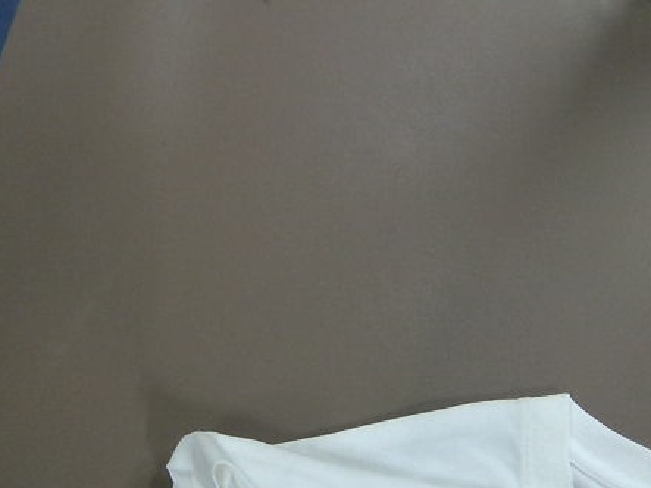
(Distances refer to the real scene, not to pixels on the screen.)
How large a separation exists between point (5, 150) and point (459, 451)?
24.5cm

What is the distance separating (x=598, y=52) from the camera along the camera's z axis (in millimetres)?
433

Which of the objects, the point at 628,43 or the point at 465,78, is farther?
the point at 628,43

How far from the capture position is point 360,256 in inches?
13.13

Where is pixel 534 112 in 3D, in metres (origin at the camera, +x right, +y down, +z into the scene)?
(0.118, -0.074, 0.400)

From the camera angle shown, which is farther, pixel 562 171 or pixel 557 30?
pixel 557 30

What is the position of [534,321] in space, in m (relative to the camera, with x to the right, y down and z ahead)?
(0.105, 0.039, 0.354)

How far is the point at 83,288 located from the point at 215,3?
165 millimetres

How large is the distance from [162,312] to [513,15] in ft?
0.91

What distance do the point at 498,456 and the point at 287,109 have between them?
19.6cm

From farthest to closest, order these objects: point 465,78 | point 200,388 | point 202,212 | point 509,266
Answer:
point 465,78
point 509,266
point 202,212
point 200,388

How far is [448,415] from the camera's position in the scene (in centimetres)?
32.0

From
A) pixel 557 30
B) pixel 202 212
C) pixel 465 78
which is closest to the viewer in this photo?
pixel 202 212

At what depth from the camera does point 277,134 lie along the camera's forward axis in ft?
1.11

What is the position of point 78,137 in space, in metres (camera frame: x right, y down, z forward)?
(-0.112, -0.049, 0.305)

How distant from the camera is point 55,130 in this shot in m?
0.30

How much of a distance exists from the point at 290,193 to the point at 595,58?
22.3cm

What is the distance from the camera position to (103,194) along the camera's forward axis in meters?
0.30

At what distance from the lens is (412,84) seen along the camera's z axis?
37.8cm

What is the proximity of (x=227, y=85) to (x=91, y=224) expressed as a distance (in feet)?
0.33

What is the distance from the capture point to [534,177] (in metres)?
0.39

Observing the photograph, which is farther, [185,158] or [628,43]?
[628,43]

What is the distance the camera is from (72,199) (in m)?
0.29
